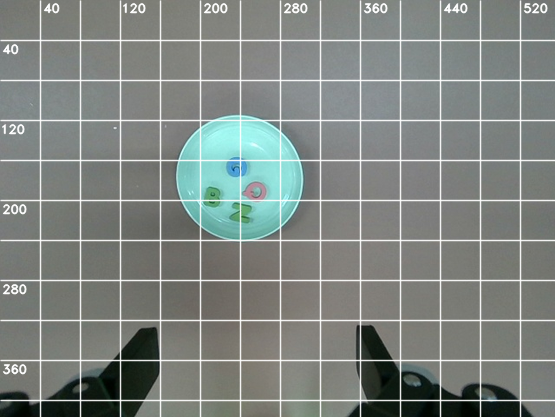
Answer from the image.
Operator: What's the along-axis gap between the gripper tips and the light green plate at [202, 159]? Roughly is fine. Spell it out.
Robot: three hundred eighty-nine millimetres
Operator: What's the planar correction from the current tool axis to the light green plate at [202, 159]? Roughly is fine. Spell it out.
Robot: one hundred nine millimetres to the left; ninety-six millimetres up
